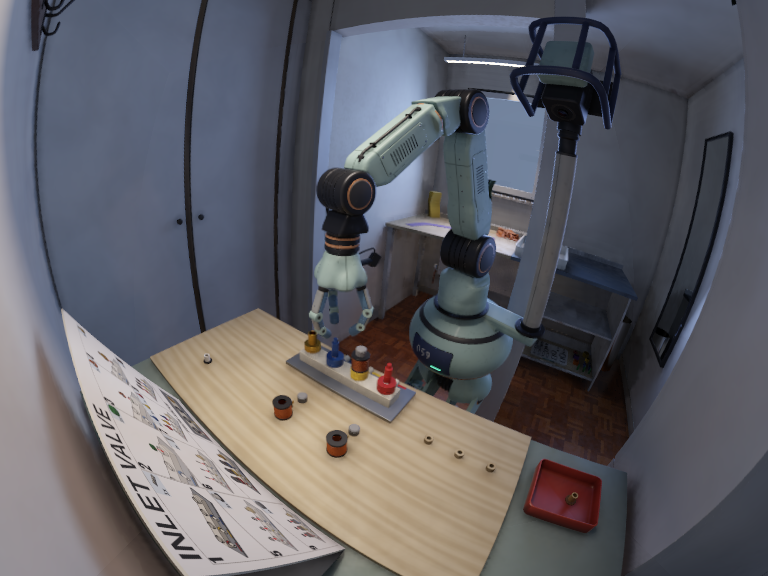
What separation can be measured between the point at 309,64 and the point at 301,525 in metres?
1.881

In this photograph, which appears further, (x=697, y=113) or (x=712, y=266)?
(x=697, y=113)

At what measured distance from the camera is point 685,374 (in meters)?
0.391

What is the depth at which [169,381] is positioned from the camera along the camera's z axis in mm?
539

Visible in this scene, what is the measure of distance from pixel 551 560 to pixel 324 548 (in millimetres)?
327

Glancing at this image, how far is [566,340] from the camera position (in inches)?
97.01

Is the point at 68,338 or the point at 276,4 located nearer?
the point at 68,338

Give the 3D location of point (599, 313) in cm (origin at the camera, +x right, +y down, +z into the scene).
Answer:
(176.4, 20.9, 218.6)

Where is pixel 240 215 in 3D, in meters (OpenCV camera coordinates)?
(-0.724, -0.366, 1.466)

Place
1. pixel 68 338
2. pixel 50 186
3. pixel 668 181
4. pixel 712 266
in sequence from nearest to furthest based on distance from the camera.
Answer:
pixel 68 338
pixel 50 186
pixel 712 266
pixel 668 181

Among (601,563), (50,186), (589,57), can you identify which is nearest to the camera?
(601,563)

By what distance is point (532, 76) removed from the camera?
2.093 meters

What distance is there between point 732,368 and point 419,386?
1.005 m

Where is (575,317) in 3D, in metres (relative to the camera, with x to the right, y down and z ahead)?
(1.431, 0.220, 2.075)

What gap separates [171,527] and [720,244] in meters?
2.171

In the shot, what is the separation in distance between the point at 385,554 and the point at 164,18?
5.638 feet

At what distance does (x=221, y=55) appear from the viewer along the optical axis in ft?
3.349

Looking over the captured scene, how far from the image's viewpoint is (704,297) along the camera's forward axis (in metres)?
1.115

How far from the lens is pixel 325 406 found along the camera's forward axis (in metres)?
0.564

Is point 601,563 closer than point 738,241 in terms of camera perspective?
Yes

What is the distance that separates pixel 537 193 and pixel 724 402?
0.978 meters

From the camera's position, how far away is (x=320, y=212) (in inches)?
67.15

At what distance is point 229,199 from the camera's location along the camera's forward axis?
1.378 m
